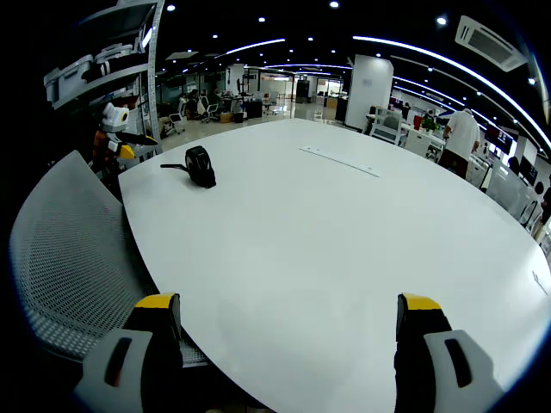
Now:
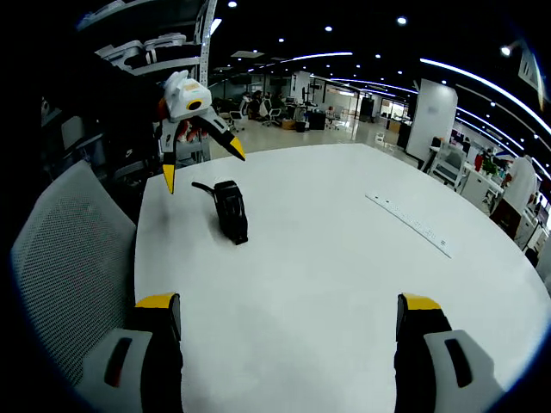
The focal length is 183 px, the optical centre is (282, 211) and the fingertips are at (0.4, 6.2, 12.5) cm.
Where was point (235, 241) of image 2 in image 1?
[206, 186]
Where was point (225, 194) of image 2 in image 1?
[196, 153]
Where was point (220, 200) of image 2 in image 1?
[193, 157]
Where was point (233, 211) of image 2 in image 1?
[204, 162]
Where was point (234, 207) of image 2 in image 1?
[204, 160]
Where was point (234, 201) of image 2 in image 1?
[204, 156]
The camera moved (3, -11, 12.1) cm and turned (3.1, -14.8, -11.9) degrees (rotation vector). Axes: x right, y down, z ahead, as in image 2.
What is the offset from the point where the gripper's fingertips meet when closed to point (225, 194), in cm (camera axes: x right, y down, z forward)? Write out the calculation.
In image 1: (196, 153)
Lens distortion: too large to triangulate
Depth ≈ 30.4 cm
Right of the camera ≈ -9.9 cm
Down from the camera ≈ -2.9 cm
From the fingertips = (right, down, depth) − fingertips = (-9.9, -2.9, 30.4) − (0.4, 6.2, 12.5) = (-10.3, -9.1, 17.9) cm
Between the fingers? no
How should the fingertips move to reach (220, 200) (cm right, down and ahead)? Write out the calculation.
In image 1: (193, 157)
Lens distortion: too large to triangulate
Depth ≈ 30.6 cm
Right of the camera ≈ -10.7 cm
Down from the camera ≈ -2.0 cm
From the fingertips = (right, down, depth) − fingertips = (-10.7, -2.0, 30.6) − (0.4, 6.2, 12.5) = (-11.1, -8.2, 18.1) cm
Between the fingers? no
